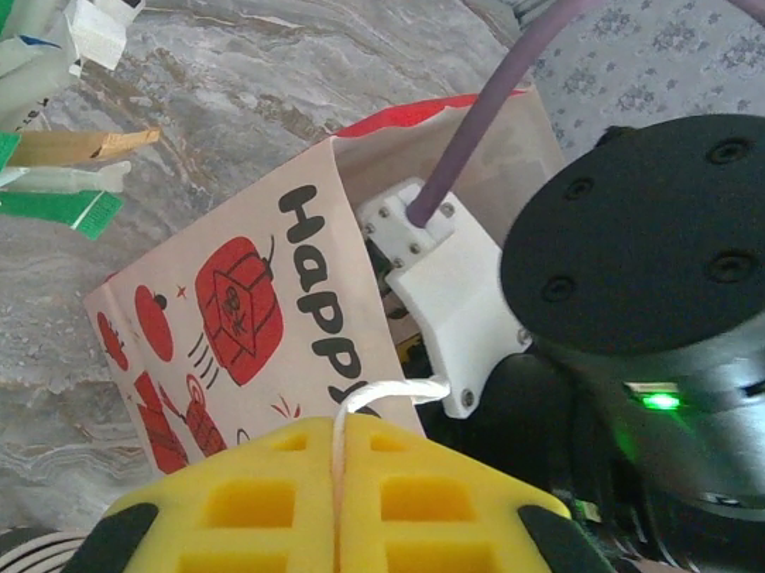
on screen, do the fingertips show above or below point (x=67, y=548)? In the image, the fingertips are above point (x=67, y=548).
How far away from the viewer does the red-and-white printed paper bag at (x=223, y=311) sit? Its depth is about 20.1 cm.
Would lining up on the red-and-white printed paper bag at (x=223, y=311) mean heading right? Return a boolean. False
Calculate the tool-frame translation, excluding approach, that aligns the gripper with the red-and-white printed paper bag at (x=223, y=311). You'd move 4.1 cm to the left and 3.8 cm down.
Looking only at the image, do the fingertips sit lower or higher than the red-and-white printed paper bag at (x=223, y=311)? In the image, the fingertips appear lower than the red-and-white printed paper bag at (x=223, y=311).
